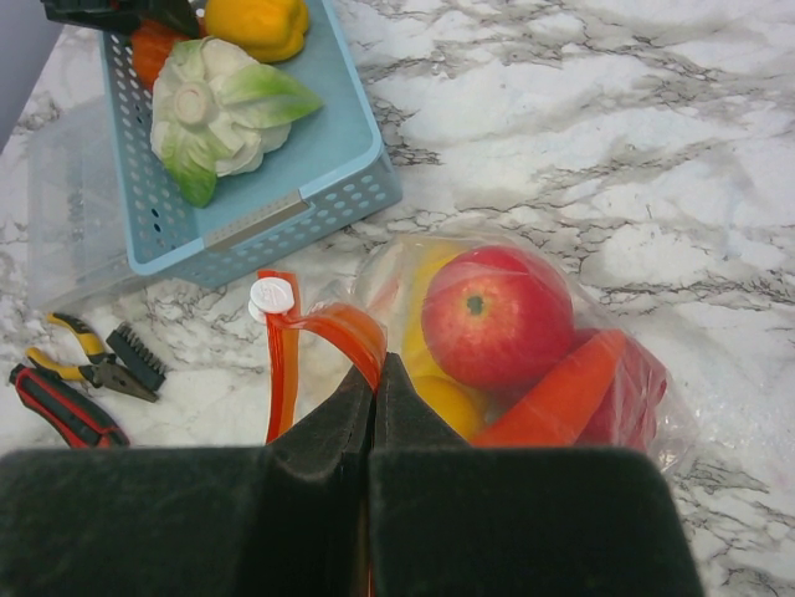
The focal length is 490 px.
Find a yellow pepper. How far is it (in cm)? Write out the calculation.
Location: (268, 27)
Opposite edges: (206, 31), (306, 31)
Span in the image = 306 − 206 = 100 px
Actual span ≈ 8.8 cm
Distance = focal length × actual span ÷ span in the image = 490 × 8.8 ÷ 100 = 43.1 cm
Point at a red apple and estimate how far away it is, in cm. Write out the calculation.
Location: (498, 326)
Opposite edges: (421, 318), (572, 318)
Span in the image = 572 − 421 = 151 px
Actual span ≈ 8.1 cm
Distance = focal length × actual span ÷ span in the image = 490 × 8.1 ÷ 151 = 26.3 cm
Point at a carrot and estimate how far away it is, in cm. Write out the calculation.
Location: (550, 417)
Opposite edges: (541, 381), (583, 428)
Span in the image = √((583 − 541)² + (428 − 381)²) = 63 px
Actual span ≈ 3.0 cm
Distance = focal length × actual span ÷ span in the image = 490 × 3.0 ÷ 63 = 23.3 cm
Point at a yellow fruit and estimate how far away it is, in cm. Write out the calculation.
Location: (445, 397)
Opposite edges: (427, 377), (480, 430)
Span in the image = √((480 − 427)² + (430 − 377)²) = 75 px
Actual span ≈ 3.9 cm
Distance = focal length × actual span ÷ span in the image = 490 × 3.9 ÷ 75 = 25.5 cm
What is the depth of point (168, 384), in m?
0.42
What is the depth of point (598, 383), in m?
0.24
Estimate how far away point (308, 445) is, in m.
0.08
